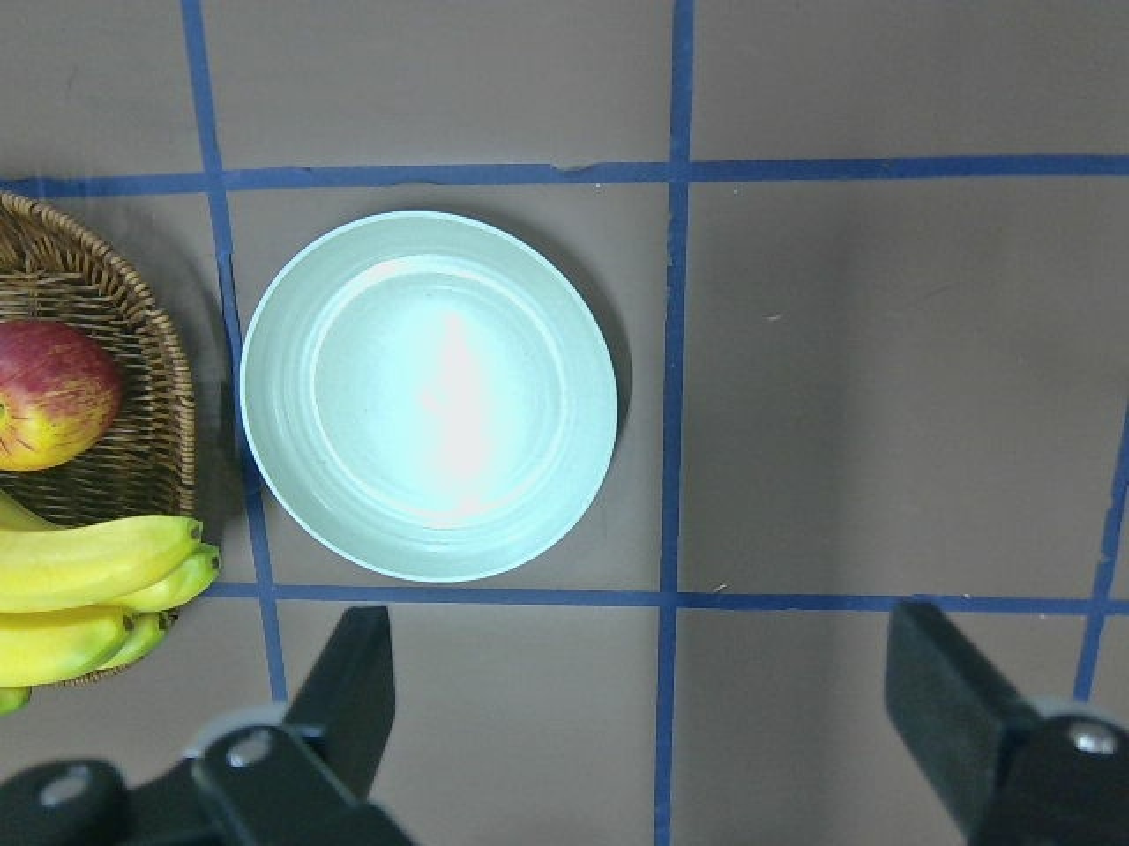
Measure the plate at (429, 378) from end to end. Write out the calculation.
Real size ≈ 19.6 cm
Endpoints: (240, 396), (614, 396)
Apparent size = 614 − 240 = 374 px
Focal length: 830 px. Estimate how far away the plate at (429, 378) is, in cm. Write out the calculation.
Distance = focal length × real size ÷ apparent size = 830 × 19.6 ÷ 374 = 43.5 cm
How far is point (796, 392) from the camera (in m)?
0.44
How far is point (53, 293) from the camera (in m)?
0.44
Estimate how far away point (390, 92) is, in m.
0.41
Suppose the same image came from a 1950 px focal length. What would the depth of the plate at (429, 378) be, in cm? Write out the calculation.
Distance = focal length × real size ÷ apparent size = 1950 × 19.6 ÷ 374 = 102.2 cm
